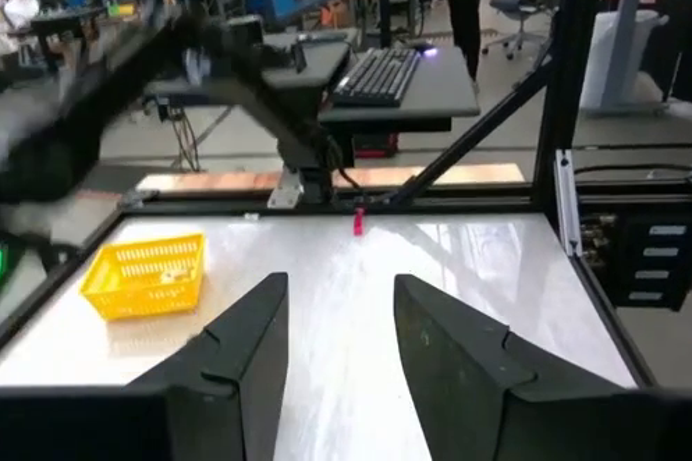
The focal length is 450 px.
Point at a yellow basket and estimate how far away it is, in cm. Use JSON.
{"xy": [135, 294], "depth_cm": 57.1}
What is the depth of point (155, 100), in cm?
114.8
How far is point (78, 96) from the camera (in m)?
0.318
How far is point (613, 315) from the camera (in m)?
0.505
